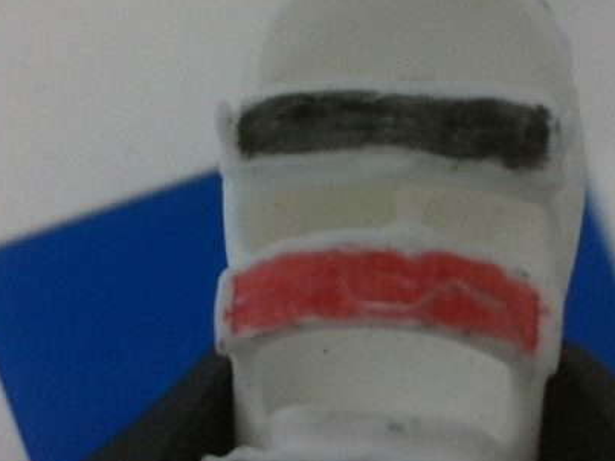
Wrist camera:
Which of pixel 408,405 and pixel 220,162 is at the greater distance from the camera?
pixel 220,162
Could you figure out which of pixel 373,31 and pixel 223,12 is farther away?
pixel 223,12
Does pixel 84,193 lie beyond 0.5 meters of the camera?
no
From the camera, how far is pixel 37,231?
roughly 0.217 meters
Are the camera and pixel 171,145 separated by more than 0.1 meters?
yes
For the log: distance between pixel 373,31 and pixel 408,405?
roughly 0.053 meters
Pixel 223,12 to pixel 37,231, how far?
roughly 0.088 meters
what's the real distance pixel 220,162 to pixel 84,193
roughly 0.044 meters
